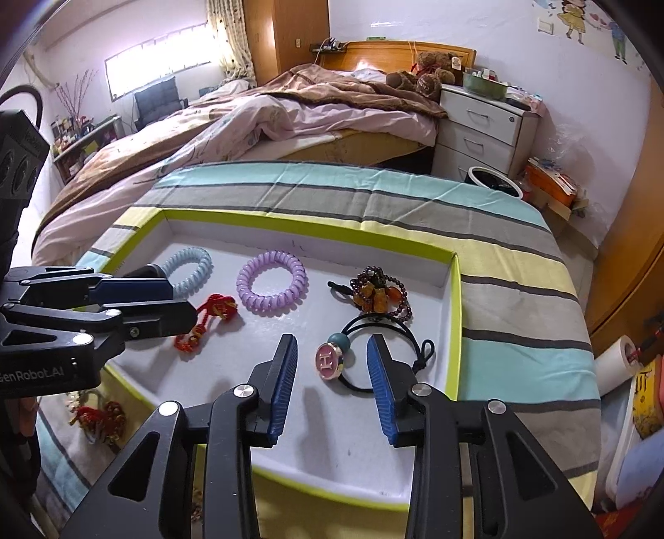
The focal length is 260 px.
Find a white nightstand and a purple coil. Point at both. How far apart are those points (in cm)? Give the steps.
White nightstand: pixel (482, 132), depth ≈ 80.2 cm
Purple coil: pixel (254, 302), depth ≈ 16.8 cm
Difference across the image ≈ 94.0 cm
Depth difference = 80.2 - 16.8 = 63.4 cm
Distance = sqrt(difference across the image^2 + depth difference^2) = sqrt(94.0^2 + 63.4^2) = 113.4 cm
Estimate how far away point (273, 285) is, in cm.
18.4
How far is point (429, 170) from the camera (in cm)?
121.9
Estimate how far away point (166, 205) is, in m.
0.290
